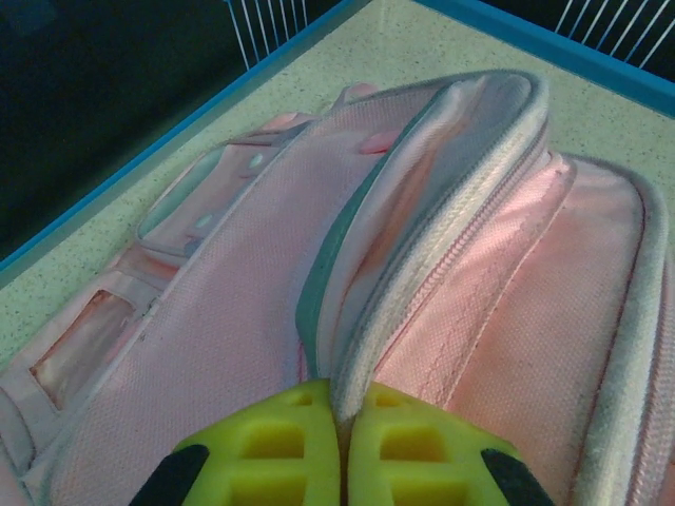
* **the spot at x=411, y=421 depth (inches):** 2.8
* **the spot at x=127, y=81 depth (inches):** 16.2
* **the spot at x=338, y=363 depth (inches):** 3.3
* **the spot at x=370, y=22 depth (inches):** 21.4
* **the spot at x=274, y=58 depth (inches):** 20.9
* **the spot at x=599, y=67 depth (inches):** 19.6
